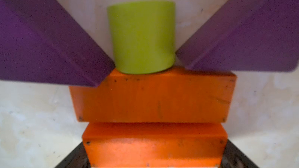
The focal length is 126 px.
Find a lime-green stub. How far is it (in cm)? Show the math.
Position in the image: (141, 36)
Opposite edges: (111, 38), (175, 35)
Size in pixels = sqrt((175 - 111)**2 + (38 - 35)**2) = 64 px
Real size ~ 3.2 cm
Depth = focal length * real size / size in pixels = 126 * 3.2 / 64 = 6.3 cm
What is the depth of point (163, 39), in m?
0.062
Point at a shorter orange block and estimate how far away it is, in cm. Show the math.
Position in the image: (154, 149)
Opposite edges: (83, 145), (225, 146)
Size in pixels = sqrt((225 - 83)**2 + (146 - 145)**2) = 142 px
Real size ~ 8.8 cm
Depth = focal length * real size / size in pixels = 126 * 8.8 / 142 = 7.8 cm
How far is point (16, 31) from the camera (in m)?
0.046
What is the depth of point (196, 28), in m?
0.072
